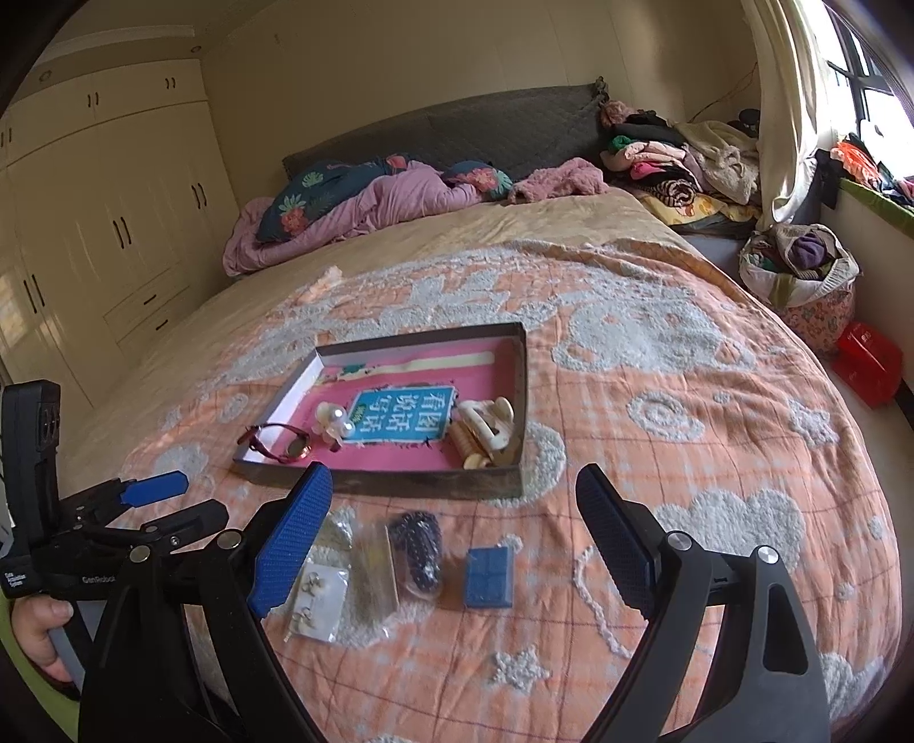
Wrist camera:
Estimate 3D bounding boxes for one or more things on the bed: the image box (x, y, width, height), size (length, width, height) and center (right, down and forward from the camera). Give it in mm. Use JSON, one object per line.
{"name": "blue square box", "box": [464, 546, 50, 63], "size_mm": [40, 30, 18], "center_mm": [22, 137, 202]}
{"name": "clear plastic bag", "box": [353, 521, 46, 104], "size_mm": [90, 42, 21], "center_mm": [-64, 141, 226]}
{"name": "clear plastic bag", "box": [388, 511, 55, 90], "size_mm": [68, 37, 18], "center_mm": [-29, 132, 228]}

